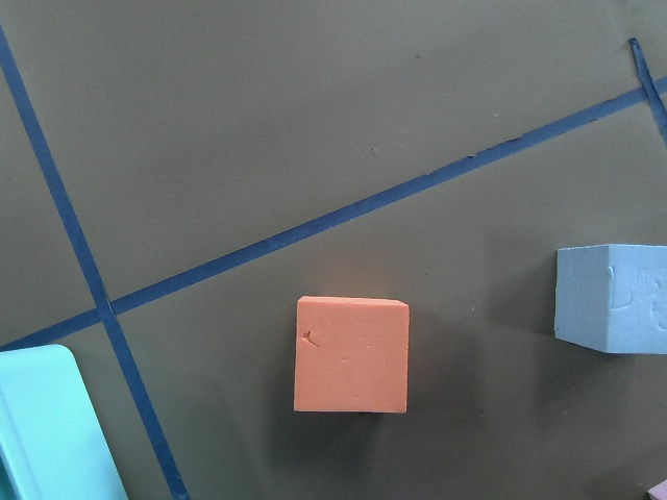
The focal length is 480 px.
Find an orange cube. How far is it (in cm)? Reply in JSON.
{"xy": [350, 339], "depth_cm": 27.0}
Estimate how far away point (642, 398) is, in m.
0.331
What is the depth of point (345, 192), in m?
0.331
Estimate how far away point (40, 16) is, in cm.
33.0
